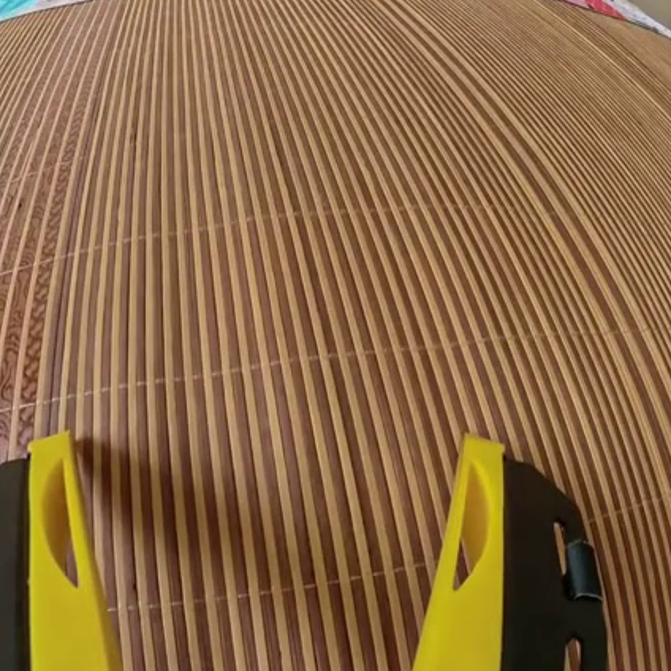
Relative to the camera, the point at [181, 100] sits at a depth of 26.5 cm.
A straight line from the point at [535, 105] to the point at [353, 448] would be 31.9 cm long.
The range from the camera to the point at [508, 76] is 34.4 cm.
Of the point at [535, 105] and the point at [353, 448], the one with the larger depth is the point at [535, 105].
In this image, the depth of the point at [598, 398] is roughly 17.9 cm.
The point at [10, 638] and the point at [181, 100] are 30.1 cm apart.
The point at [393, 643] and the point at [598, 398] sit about 13.4 cm from each other.
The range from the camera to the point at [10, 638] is 4.9 cm.
